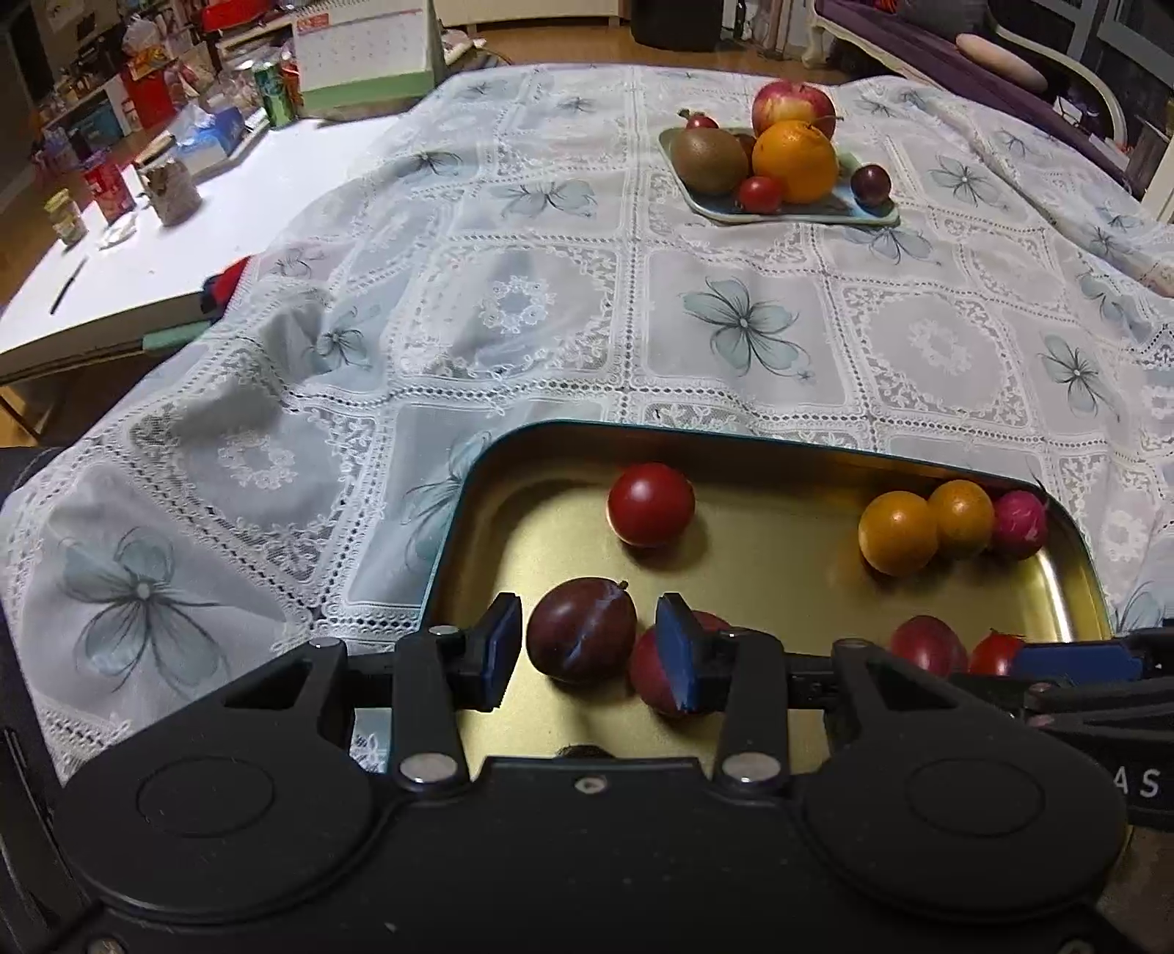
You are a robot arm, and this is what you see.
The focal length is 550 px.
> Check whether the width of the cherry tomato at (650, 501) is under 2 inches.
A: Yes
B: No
A
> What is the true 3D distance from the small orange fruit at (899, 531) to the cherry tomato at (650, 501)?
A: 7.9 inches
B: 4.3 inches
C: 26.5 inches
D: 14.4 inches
B
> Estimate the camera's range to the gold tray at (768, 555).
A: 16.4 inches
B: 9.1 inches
B
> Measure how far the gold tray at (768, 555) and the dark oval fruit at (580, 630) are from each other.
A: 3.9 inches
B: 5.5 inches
A
